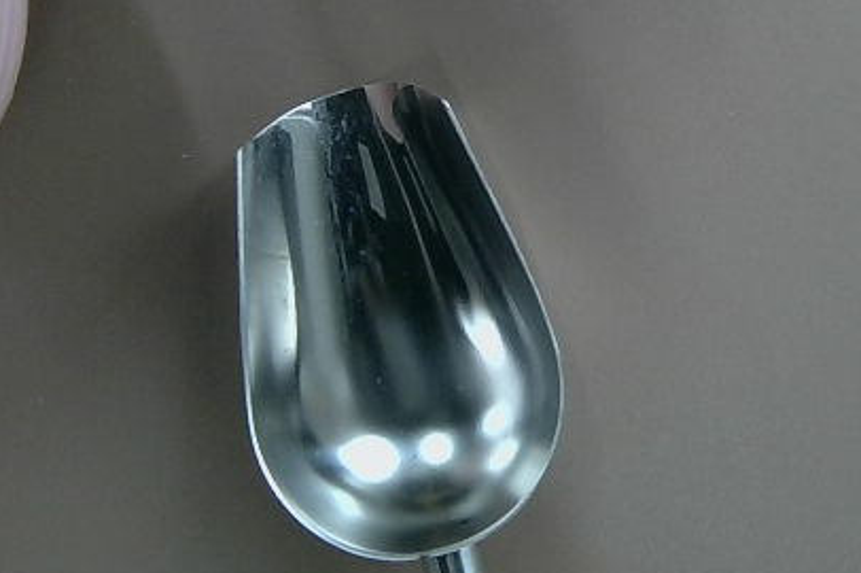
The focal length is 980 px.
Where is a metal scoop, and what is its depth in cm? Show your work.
Position in the image: (399, 355)
Edge pixels: (246, 404), (561, 389)
Size in the image = √((561 − 246)² + (404 − 389)²) = 315 px
Actual size ≈ 9.9 cm
Distance from the camera = focal length × actual size / size in the image = 980 × 9.9 / 315 = 30.8 cm
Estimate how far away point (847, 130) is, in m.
0.335
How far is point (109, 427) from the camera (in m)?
0.345
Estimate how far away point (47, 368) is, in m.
0.343
